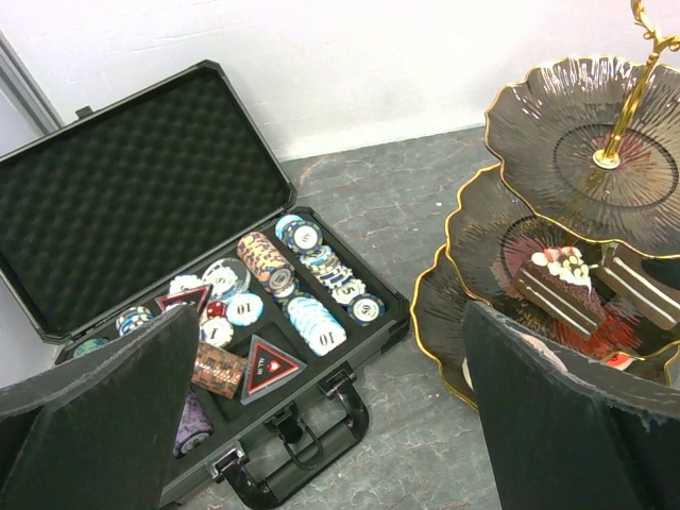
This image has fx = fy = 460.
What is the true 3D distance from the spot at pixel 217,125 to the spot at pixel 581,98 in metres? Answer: 0.41 metres
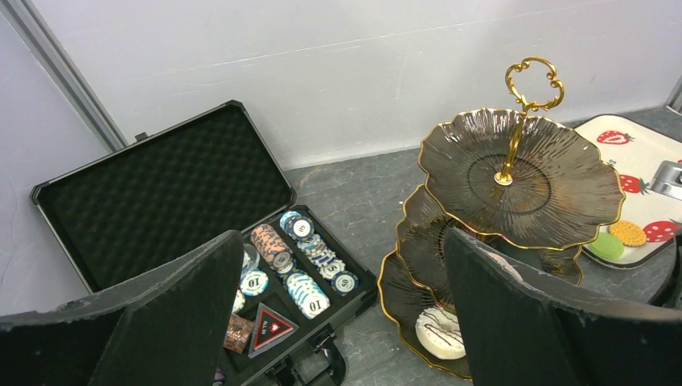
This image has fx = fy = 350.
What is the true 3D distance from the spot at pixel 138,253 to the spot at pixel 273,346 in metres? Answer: 0.27 metres
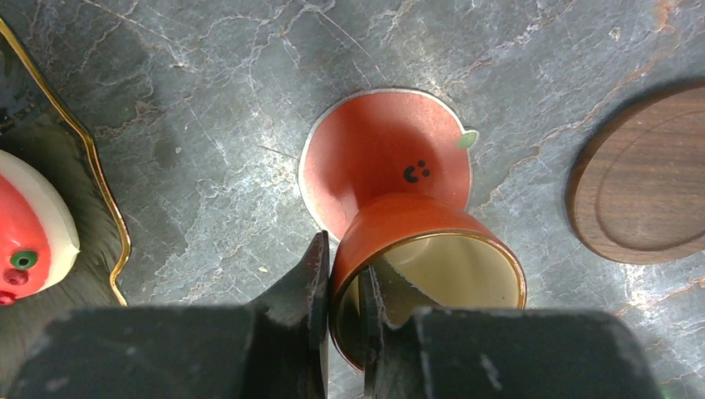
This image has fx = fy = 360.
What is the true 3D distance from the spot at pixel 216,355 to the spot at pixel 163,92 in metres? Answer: 0.15 metres
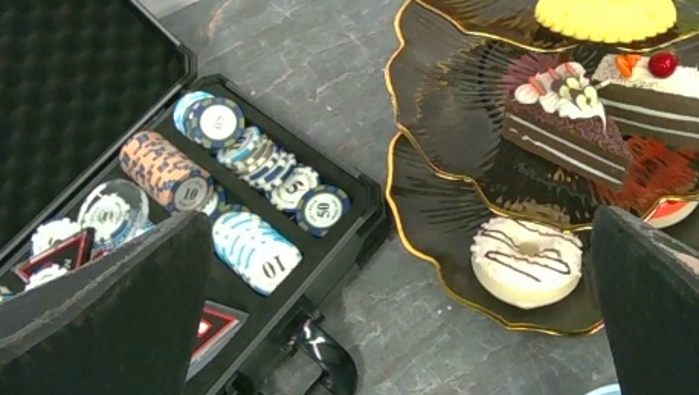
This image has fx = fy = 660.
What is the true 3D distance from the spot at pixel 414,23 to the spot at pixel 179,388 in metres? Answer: 0.29 metres
